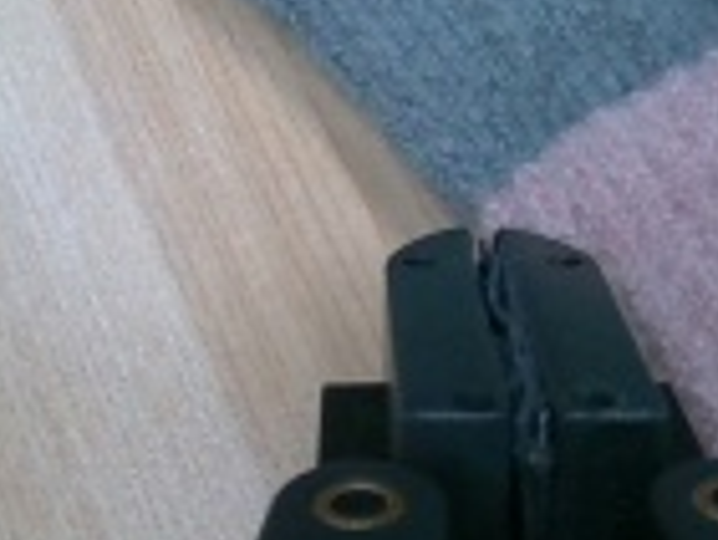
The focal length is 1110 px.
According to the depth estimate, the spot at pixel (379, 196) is 12.1 centimetres from the camera.
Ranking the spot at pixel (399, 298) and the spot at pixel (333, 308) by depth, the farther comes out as the spot at pixel (333, 308).
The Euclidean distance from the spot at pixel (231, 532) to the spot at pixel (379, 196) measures 3.9 centimetres.
